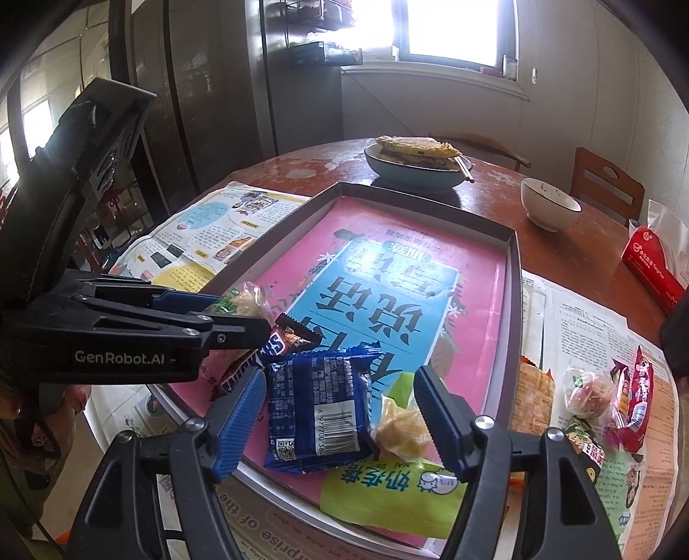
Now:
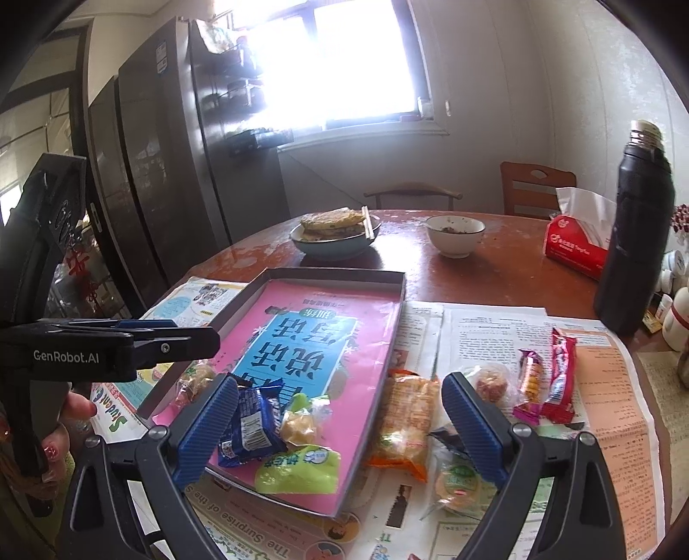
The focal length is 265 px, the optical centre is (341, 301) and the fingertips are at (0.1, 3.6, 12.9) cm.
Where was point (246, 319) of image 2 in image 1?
[307, 240]
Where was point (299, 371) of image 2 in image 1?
[389, 329]
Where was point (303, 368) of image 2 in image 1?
[394, 326]
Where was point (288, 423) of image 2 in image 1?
[395, 424]
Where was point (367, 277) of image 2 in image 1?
[469, 222]
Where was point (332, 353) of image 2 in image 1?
[432, 311]
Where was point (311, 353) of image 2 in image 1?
[405, 305]
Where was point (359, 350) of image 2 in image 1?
[466, 315]
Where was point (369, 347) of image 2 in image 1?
[478, 313]
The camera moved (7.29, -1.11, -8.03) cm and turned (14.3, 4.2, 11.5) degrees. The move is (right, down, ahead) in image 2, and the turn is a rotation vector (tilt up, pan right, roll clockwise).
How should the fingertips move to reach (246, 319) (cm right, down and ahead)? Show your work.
Same point in image 1: (307, 240)
Lens distortion: too large to triangulate
Estimated depth ≈ 35.4 cm
Right of the camera ≈ -13.4 cm
Down from the camera ≈ 2.6 cm
From the fingertips = (right, down, depth) − fingertips = (-13.4, 2.6, 35.4) − (0.1, 3.6, 12.9) = (-13.5, -1.0, 22.5) cm
Would the fingertips close on that exact spot? no
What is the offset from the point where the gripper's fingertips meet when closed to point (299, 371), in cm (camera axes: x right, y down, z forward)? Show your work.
Same point in image 1: (389, 329)
Lens distortion: small
With the camera's turn undone = (389, 329) rotated by (-14.3, -4.2, -11.5) degrees = (383, 389)
Shift in x = 383 − 299 = 84 px
Pixels from centre = 383 − 341 = 42 px
Depth = (focal length × move right − pixels from centre × move ahead) / shift = (265 × 7.29 − 42 × (-8.03)) / 84 = (1931.85 − (-337.26)) / 84 = 2269.11 / 84 = 27.0 cm
Right of the camera ≈ -4.4 cm
Down from the camera ≈ 7.4 cm
From the fingertips = (right, down, depth) − fingertips = (-4.4, 7.4, 27.0) − (0.1, 3.6, 12.9) = (-4.5, 3.8, 14.1) cm
Would the fingertips close on that exact spot? no
